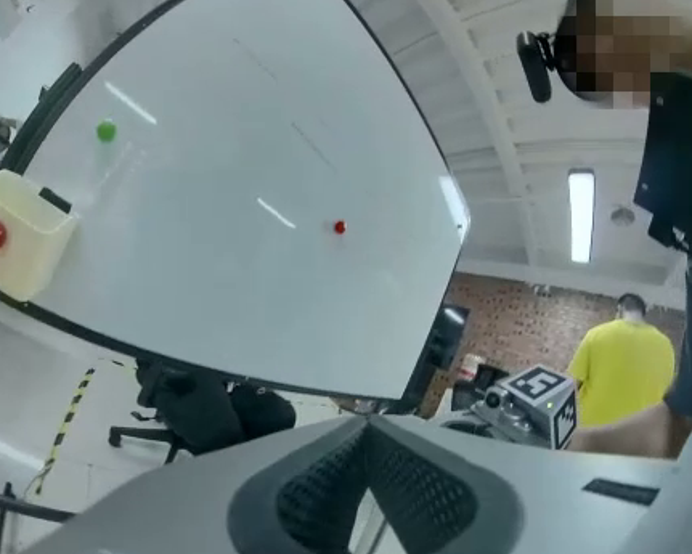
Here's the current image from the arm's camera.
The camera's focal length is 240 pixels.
[request] Compare the depth of the spot at [301, 177] and the spot at [509, 228]; which is closer to the camera?
[reply] The spot at [301, 177].
[request] What's the range from the camera to the spot at [159, 339]?
[reply] Approx. 380 millimetres.
[request] The spot at [301, 177] from the spot at [472, 309], distance?
[reply] Approx. 3650 millimetres.
[request] the spot at [472, 309] further from lens than the spot at [382, 347]
Yes or no?
[reply] Yes.
